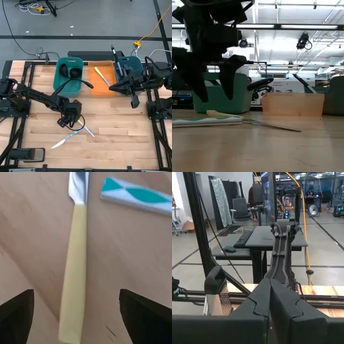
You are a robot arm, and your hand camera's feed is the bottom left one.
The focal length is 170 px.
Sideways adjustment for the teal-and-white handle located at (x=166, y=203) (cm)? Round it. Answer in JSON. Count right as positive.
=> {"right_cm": 7}
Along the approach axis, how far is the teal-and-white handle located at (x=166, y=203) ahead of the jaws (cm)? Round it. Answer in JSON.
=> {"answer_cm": 3}
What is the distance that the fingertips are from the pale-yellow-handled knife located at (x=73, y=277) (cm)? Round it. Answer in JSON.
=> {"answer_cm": 4}
